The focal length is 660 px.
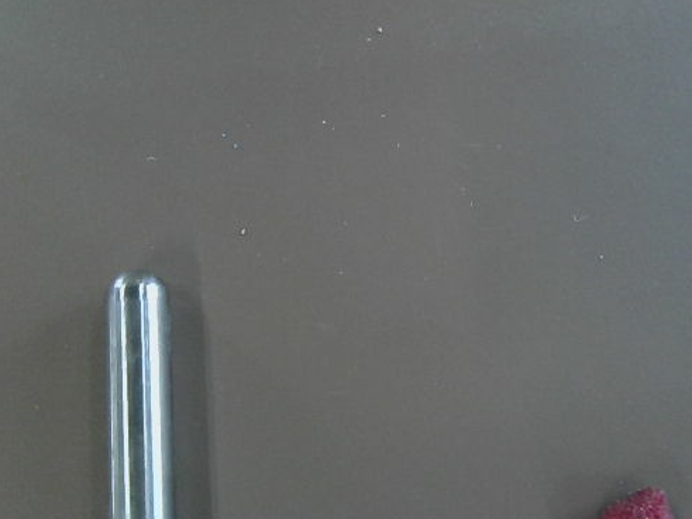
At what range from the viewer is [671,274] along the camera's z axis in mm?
278

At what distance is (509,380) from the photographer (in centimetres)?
27.1

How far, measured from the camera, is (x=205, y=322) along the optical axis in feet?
0.897

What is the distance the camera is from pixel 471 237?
27.9cm

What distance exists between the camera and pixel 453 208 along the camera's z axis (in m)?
0.281

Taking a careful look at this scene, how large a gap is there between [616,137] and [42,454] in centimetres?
27.5

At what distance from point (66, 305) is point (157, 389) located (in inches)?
2.14

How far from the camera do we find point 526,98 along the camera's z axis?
28.9 cm

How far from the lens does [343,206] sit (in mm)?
281

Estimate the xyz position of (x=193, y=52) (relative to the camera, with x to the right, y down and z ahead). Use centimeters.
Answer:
(-6.5, -8.8, 29.0)

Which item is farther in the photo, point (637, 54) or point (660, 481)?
point (637, 54)

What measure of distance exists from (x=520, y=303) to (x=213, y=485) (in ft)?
0.484

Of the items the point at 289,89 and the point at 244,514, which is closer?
the point at 244,514

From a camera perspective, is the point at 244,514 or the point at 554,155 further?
the point at 554,155

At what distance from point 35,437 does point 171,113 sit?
0.472 ft

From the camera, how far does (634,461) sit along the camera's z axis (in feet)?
0.875

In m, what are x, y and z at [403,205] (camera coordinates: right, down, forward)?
(0.025, -0.023, 0.281)

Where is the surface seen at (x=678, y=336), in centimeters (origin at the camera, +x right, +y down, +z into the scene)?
(14.3, 3.3, 27.4)

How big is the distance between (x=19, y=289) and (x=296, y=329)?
0.114 metres

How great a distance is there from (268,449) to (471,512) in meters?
0.087

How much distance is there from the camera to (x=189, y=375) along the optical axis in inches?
10.65
